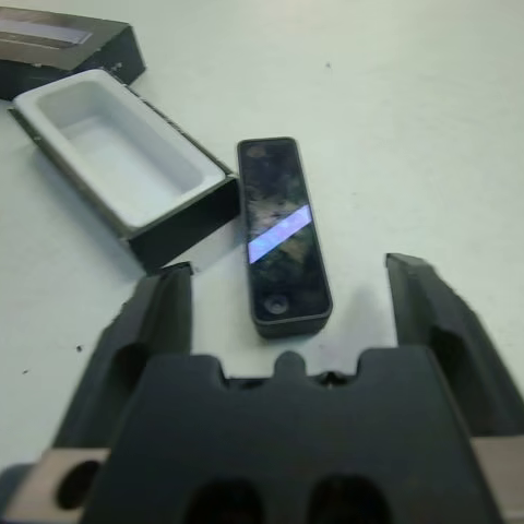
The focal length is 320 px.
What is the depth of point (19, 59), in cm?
15.5
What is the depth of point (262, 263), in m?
0.109
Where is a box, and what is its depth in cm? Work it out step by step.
Position in the image: (158, 188)
Edge pixels: (82, 194), (168, 119)
Size in pixels = √((168 - 82)² + (194 - 119)²) = 114 px
Physical size ≈ 4.8 cm
Depth = focal length × physical size / size in pixels = 320 × 4.8 / 114 = 13.5 cm
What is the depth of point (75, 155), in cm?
12.5
